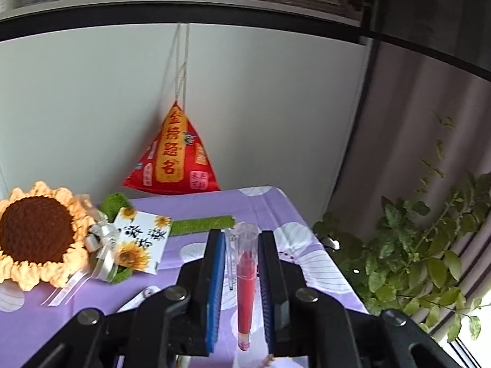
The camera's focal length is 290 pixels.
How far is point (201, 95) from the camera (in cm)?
66.3
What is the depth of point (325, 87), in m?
0.77
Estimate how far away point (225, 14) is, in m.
0.59
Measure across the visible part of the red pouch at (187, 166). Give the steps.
Actual size ≈ 17.8 cm
Endpoints: (150, 143), (219, 187)
Apparent size = sqrt((219 - 150)^2 + (187 - 143)^2) = 82 px
